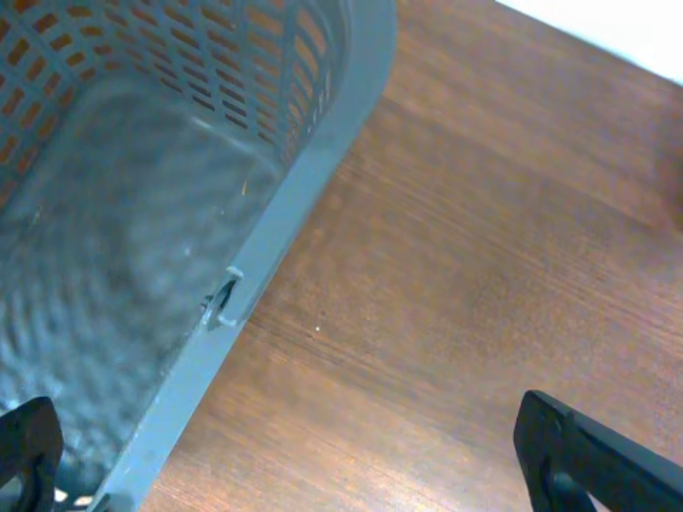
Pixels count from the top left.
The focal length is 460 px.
Aligning the TCP with the grey basket near <60, 285> requires a shift to the left.
Along the gripper's pointing direction, the grey basket near <60, 285> lies ahead of the fingertips by 311 mm.
